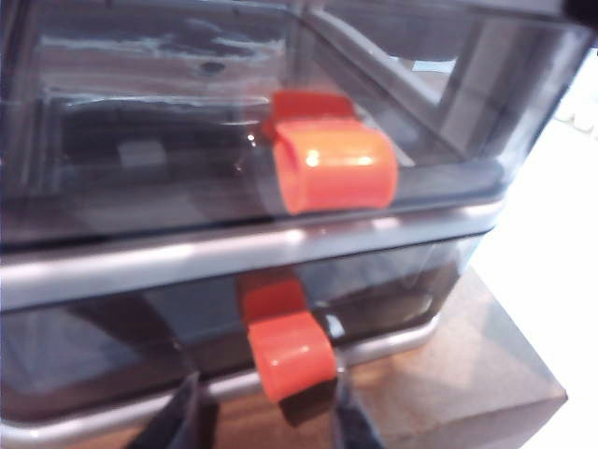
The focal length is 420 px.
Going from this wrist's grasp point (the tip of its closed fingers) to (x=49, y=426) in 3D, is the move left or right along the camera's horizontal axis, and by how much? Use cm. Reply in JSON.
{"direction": "left", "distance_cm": 5.2}

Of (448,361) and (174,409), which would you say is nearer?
(174,409)

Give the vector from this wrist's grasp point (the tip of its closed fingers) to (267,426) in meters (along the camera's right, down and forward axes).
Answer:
(-0.001, 0.015, 0.018)

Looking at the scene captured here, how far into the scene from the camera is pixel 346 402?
0.285 ft

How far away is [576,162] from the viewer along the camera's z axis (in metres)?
0.519

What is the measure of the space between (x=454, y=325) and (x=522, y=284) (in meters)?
0.199

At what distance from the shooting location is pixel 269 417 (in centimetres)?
11.5

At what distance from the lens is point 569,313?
0.987 ft

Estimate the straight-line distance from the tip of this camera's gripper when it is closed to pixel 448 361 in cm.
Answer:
7.1

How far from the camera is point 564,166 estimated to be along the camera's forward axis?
1.657 feet

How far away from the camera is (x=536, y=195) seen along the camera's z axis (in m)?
0.433

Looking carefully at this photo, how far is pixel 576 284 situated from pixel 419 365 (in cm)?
26.0

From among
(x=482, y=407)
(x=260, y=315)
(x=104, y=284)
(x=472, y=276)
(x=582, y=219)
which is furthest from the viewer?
(x=582, y=219)

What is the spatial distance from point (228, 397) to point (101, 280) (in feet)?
0.176

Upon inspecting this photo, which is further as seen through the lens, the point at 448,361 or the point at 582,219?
the point at 582,219

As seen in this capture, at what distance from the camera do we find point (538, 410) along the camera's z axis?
13.5 cm

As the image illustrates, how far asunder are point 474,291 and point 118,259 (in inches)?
5.29

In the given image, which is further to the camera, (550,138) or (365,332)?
(550,138)

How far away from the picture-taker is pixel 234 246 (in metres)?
0.088

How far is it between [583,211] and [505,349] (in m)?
0.350

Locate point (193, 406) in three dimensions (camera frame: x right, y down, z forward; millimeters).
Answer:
(-24, 38, 89)

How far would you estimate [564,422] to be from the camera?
9.06 inches

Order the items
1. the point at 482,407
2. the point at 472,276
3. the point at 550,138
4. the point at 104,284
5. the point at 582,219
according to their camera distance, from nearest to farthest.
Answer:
the point at 104,284
the point at 482,407
the point at 472,276
the point at 582,219
the point at 550,138

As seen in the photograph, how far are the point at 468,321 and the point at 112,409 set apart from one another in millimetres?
118

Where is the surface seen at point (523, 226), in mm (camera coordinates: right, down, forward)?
(194, 1, 381)

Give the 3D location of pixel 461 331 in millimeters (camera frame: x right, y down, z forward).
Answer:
(54, 37, 150)
